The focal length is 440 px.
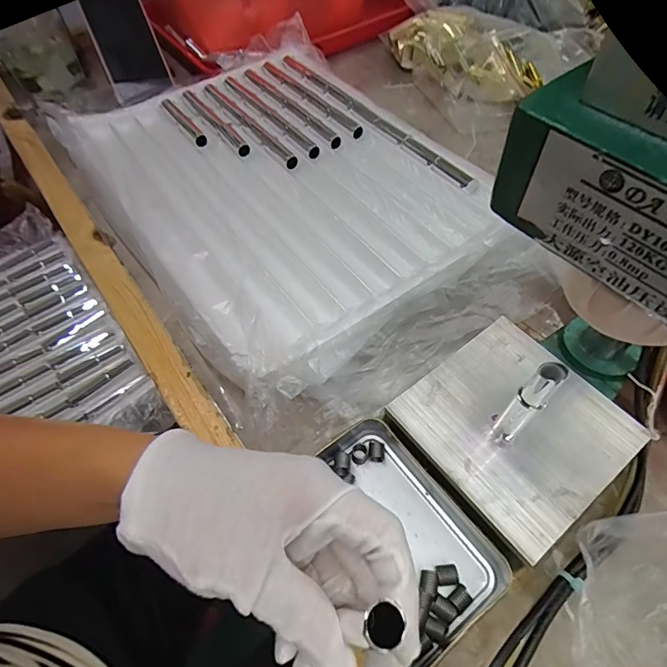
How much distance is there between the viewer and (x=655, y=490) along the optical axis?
304 millimetres

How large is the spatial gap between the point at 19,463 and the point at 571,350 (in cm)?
36.9

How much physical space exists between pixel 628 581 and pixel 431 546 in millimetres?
118

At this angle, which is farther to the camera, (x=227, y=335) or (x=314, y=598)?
(x=227, y=335)

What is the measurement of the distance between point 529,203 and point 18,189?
1.009 m

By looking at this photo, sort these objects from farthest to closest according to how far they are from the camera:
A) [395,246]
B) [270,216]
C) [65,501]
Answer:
1. [270,216]
2. [395,246]
3. [65,501]

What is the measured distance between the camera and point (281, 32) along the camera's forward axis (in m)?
0.593

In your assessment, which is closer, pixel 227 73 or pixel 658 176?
pixel 658 176

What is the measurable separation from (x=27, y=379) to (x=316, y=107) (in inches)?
18.70

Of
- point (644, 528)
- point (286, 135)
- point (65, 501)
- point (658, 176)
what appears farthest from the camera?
point (286, 135)

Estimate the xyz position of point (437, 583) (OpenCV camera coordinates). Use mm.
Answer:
(65, 155, 270)

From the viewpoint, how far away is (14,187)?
84.2 centimetres

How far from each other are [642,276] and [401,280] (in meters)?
0.256

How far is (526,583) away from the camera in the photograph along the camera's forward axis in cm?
28.0

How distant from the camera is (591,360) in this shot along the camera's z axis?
324mm

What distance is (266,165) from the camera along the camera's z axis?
1.572ft

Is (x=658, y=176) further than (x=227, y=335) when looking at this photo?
No

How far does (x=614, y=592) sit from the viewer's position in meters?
0.266

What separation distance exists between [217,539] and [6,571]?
0.494 m

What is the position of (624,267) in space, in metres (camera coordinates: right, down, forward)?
(0.078, -0.018, 0.117)

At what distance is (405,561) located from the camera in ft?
0.568

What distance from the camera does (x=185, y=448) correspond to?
0.682 feet

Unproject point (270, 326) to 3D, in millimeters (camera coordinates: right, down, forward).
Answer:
(-49, -6, 337)
